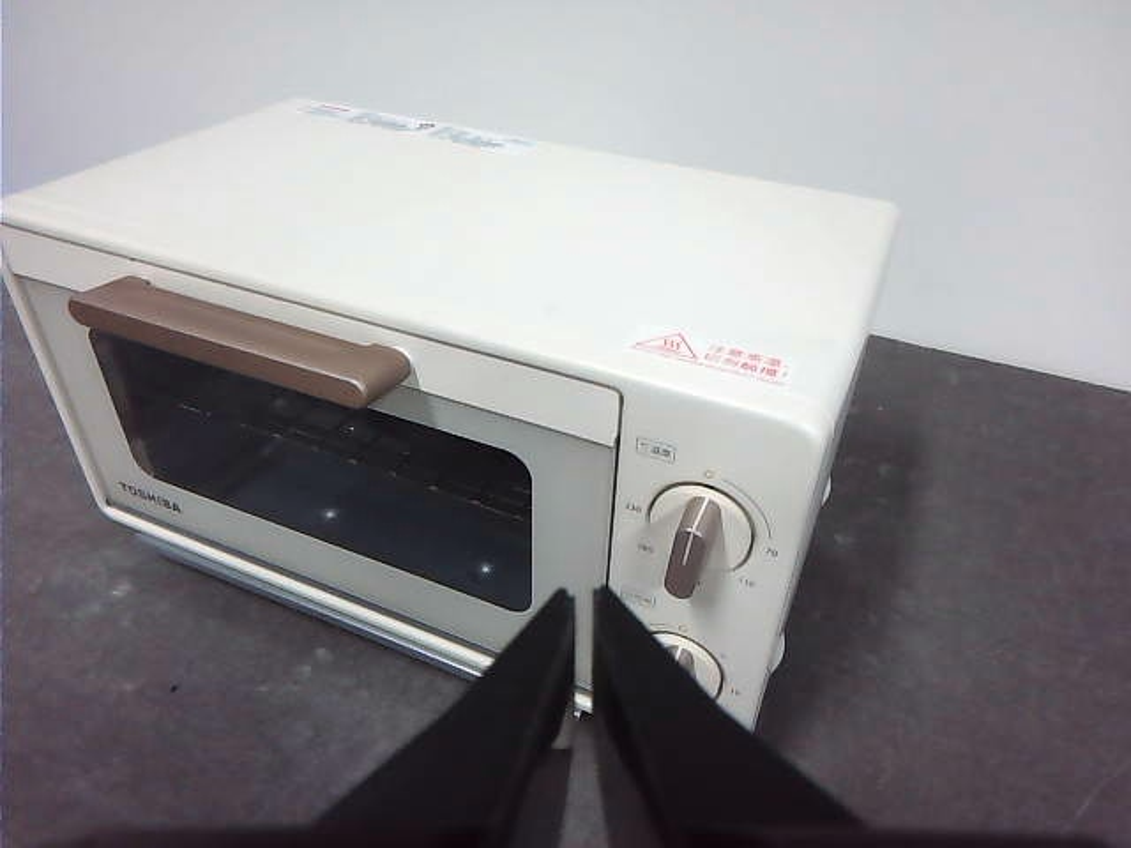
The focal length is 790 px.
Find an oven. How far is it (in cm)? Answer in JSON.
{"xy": [462, 338], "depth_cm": 27.0}
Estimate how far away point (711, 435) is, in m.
0.247
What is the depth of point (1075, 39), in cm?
53.3
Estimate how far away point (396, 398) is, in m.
0.299
